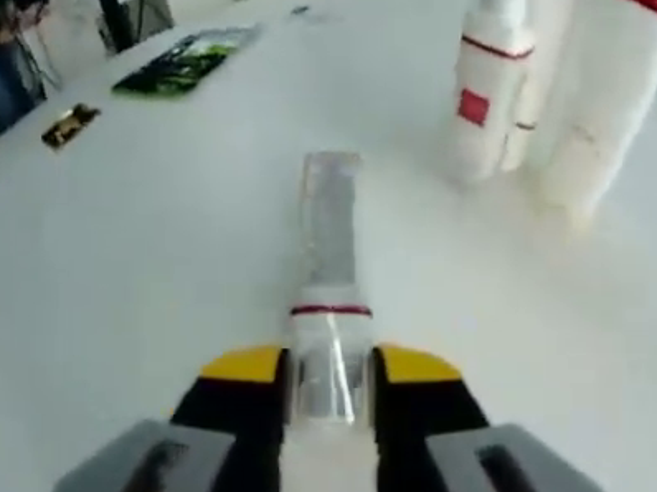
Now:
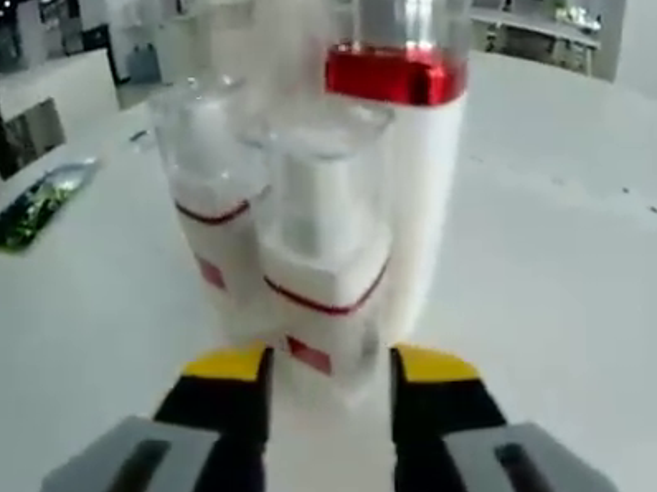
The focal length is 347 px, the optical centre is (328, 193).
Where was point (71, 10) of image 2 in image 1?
out of view
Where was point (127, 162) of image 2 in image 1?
[291, 32]
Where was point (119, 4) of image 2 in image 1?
out of view
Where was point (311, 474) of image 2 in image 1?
[516, 312]
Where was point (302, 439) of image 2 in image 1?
[509, 279]
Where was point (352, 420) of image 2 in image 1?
[547, 268]
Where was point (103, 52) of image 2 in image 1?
out of view
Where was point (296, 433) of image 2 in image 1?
[504, 273]
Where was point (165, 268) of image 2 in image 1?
[364, 118]
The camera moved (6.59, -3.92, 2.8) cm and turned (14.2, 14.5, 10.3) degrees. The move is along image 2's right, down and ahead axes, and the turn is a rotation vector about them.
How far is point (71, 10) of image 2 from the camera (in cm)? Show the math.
Same point in image 1: out of view, so can't triangulate
Depth by eye ≈ 358.6 cm
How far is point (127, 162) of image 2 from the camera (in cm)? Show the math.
Same point in image 1: (291, 32)
Lens distortion: too large to triangulate
Depth by eye ≈ 32.6 cm
